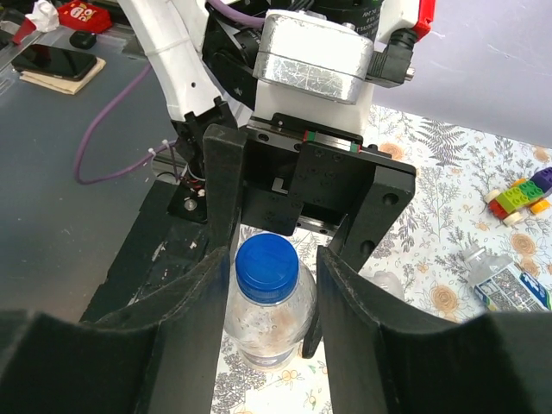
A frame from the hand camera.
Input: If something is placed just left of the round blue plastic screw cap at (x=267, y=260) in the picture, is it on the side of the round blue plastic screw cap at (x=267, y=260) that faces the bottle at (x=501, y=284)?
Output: no
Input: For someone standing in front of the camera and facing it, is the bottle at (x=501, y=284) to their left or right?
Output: left
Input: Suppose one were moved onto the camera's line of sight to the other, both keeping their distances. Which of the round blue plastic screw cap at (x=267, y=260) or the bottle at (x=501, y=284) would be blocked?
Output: the bottle
